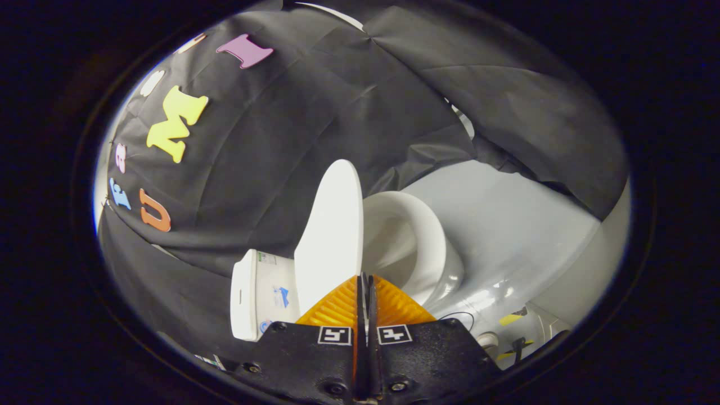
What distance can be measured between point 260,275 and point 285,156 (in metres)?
0.61

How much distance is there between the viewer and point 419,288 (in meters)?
0.27

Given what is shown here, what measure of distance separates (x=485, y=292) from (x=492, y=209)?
362mm

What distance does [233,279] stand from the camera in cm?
48.2

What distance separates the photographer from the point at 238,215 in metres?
0.85

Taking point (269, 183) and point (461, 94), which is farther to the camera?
point (269, 183)

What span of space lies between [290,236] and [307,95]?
954 mm

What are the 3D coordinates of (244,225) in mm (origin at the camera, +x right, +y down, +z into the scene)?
(-724, 144, 905)

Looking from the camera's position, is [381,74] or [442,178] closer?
[381,74]

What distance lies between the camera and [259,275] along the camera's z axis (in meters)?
0.45

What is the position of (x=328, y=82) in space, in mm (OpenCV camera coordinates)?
(-155, -599, 586)

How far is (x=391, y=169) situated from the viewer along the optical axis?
1008mm

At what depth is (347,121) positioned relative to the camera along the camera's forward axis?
76.4 cm

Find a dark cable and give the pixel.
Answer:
[472,318]

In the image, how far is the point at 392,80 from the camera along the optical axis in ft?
1.89

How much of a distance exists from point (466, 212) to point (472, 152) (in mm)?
374

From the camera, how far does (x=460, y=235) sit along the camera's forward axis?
620 mm

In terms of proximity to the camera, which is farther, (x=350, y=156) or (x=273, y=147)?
(x=350, y=156)
